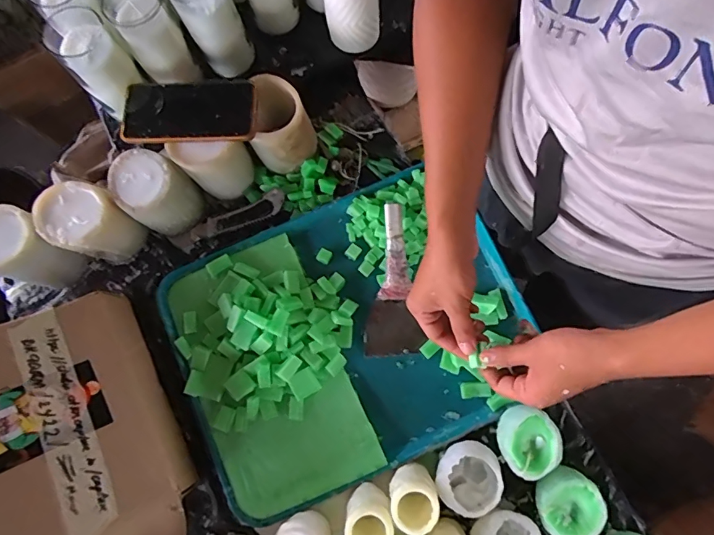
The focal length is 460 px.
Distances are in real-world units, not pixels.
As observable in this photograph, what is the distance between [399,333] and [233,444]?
0.816 feet

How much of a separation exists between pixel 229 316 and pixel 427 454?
306 mm

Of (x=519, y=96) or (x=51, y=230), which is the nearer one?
(x=519, y=96)

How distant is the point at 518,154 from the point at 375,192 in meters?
0.23

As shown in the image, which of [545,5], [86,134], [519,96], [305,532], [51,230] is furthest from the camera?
[86,134]

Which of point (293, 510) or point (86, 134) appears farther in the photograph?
point (86, 134)

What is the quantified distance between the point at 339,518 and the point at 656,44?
57.6 cm

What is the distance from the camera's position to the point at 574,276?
548 millimetres

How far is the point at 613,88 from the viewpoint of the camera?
29.0 cm

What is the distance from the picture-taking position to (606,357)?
1.328 ft

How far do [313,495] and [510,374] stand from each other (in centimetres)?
28.5

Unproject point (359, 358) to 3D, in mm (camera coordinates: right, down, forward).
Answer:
(4, 119, 599)

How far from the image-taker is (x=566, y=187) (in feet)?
1.39

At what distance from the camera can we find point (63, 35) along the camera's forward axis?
1.733ft

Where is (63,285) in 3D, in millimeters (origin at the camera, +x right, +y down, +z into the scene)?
(-395, 25, 631)

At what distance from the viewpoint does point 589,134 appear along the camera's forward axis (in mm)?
329

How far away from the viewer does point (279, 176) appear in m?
0.65

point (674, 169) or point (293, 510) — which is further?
point (293, 510)

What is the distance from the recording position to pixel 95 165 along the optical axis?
1.04 m

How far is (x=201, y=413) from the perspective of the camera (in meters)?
0.59

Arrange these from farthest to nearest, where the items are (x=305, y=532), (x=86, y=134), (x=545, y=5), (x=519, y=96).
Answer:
(x=86, y=134)
(x=305, y=532)
(x=519, y=96)
(x=545, y=5)

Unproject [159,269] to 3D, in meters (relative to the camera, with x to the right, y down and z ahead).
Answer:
(-0.268, 0.002, 0.634)

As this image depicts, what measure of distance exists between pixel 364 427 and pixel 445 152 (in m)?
0.35
